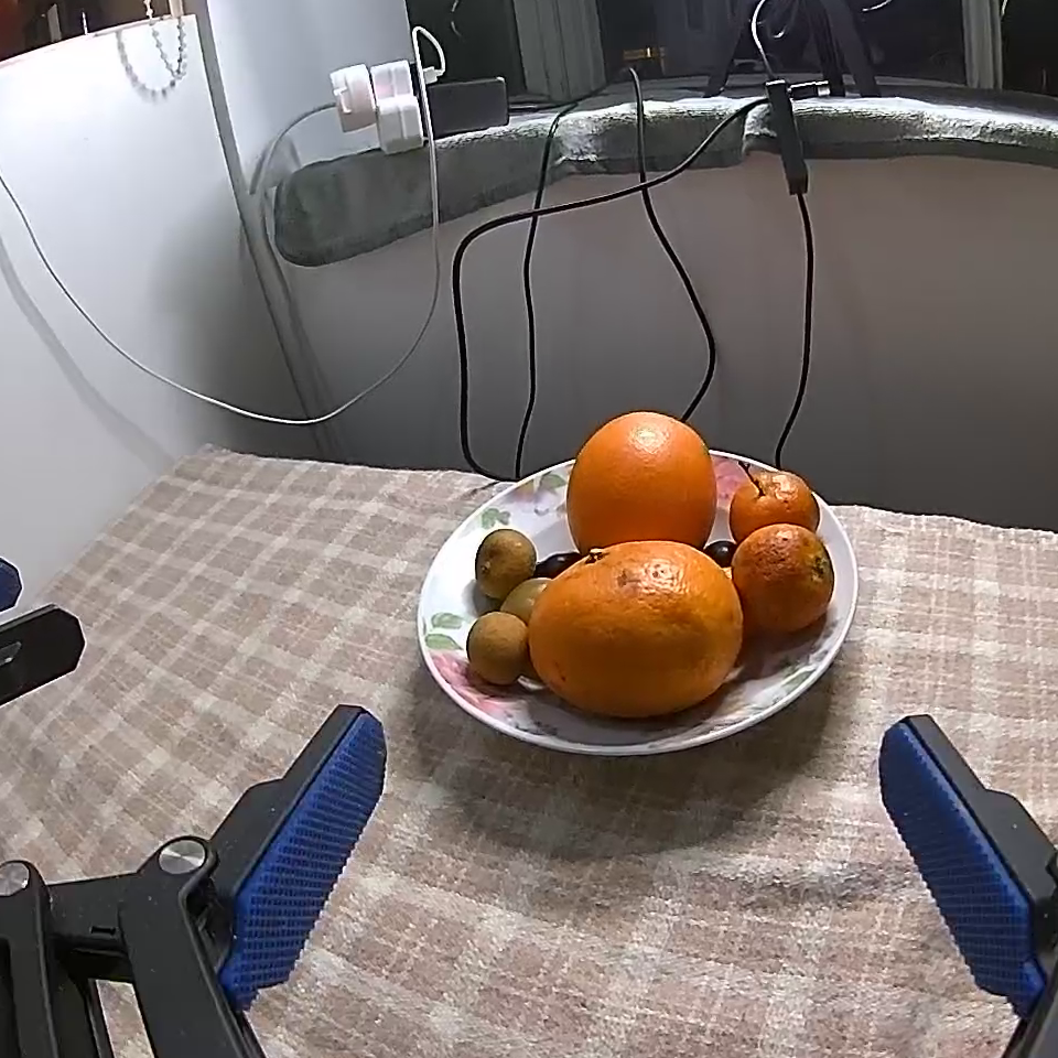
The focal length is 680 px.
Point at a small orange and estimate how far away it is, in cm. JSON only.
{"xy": [784, 571], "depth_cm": 23.2}
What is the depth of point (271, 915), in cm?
6.6
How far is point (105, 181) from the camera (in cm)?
36.3
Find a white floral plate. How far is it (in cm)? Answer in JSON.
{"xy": [777, 671], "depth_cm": 23.3}
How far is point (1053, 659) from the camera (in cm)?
24.0
